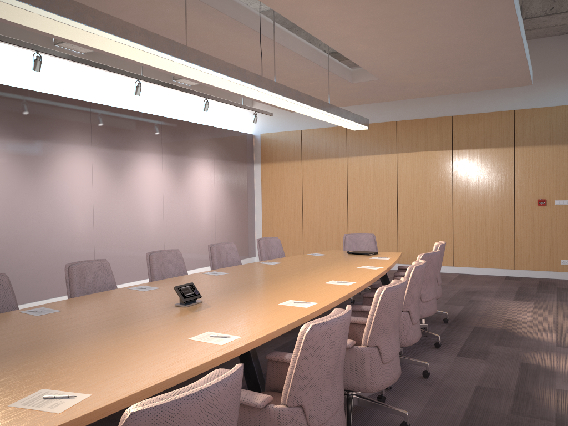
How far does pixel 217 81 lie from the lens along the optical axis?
380 cm

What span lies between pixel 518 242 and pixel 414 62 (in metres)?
4.73

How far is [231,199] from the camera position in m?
10.9

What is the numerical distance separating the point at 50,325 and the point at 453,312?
496 cm

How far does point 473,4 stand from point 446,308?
3.89 m

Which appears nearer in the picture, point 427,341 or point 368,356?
point 368,356

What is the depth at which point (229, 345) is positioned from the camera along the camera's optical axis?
2467mm

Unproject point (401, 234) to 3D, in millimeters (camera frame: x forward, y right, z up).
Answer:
(10012, 2399, -435)

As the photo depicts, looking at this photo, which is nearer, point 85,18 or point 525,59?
point 85,18

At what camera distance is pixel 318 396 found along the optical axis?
2.17 meters

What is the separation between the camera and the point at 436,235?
9678 mm

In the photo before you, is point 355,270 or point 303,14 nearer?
point 303,14

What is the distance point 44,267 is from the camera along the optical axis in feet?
22.7

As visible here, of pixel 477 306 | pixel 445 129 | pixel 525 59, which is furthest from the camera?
pixel 445 129

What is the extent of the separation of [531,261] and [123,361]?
8.43 meters

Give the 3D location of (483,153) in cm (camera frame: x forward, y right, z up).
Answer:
(921, 373, 111)

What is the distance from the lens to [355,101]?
8.22 metres

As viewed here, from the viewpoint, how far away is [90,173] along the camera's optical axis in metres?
7.60

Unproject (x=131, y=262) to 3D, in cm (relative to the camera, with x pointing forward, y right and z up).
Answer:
(833, -259, -83)

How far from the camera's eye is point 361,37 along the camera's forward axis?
4957 mm

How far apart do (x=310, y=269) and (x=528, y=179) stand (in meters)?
5.73

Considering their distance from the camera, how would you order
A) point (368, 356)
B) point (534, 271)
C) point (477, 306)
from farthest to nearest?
point (534, 271), point (477, 306), point (368, 356)

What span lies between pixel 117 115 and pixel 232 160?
327 centimetres
